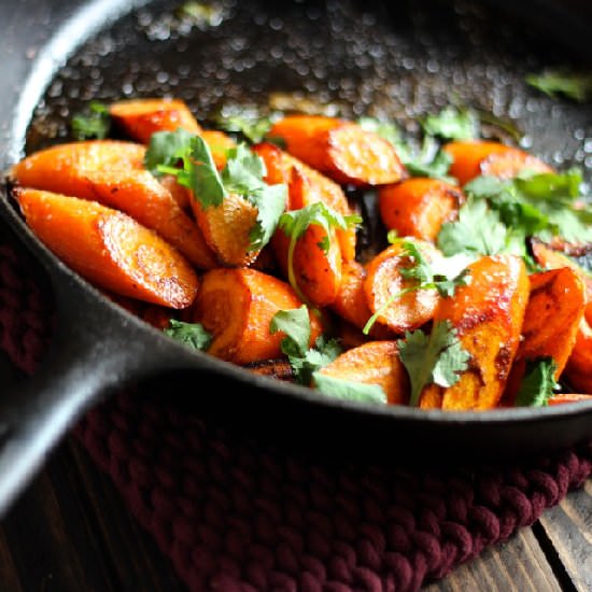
distance from camera to the cilantro sprig located at (221, 183) - 40.9 cm
straight-line distance the charred carrot piece located at (115, 187) to the cilantro sprig located at (221, 183) - 3.8 cm
viewer distance to the charred carrot piece located at (115, 187) - 42.5 cm
